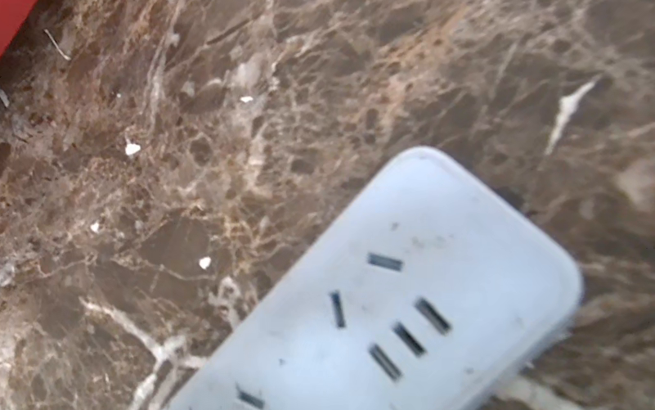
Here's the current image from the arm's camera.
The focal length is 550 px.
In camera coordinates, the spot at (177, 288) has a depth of 0.175 m.
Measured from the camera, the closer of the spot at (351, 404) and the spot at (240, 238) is the spot at (351, 404).
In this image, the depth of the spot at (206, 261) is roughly 0.173 m.
